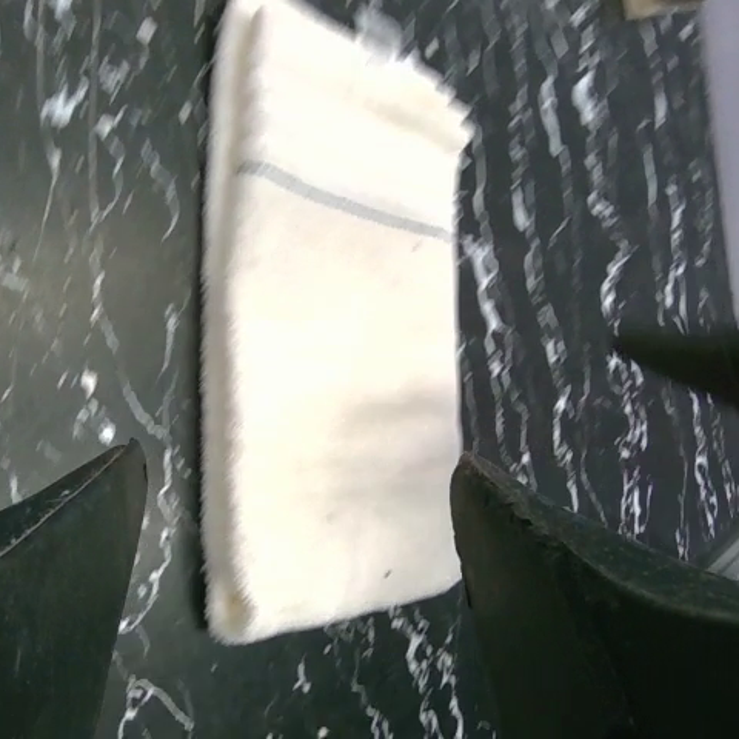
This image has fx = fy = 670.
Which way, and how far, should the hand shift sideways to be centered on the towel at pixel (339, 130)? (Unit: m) right by 0.019
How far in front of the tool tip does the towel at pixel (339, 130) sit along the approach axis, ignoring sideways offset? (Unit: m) 0.220
